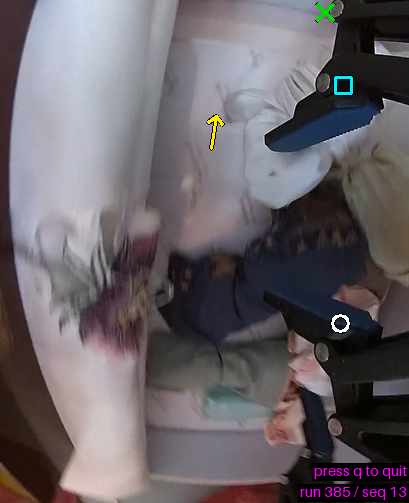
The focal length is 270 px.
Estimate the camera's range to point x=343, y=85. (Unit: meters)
From the viewpoint of this photo, point x=343, y=85 is 0.061 m away.
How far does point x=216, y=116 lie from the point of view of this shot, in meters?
The range from the camera to point x=216, y=116 is 0.193 m.
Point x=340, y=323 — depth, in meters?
The distance from the camera to point x=340, y=323 comes out to 0.072 m.
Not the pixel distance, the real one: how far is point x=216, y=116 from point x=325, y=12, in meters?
The 3D distance between point x=216, y=116 and point x=325, y=12 comes to 0.156 m.
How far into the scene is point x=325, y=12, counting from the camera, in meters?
The photo places point x=325, y=12 at a depth of 0.153 m.
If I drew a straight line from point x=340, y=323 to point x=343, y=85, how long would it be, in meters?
A straight line from point x=340, y=323 to point x=343, y=85 would be 0.071 m long.
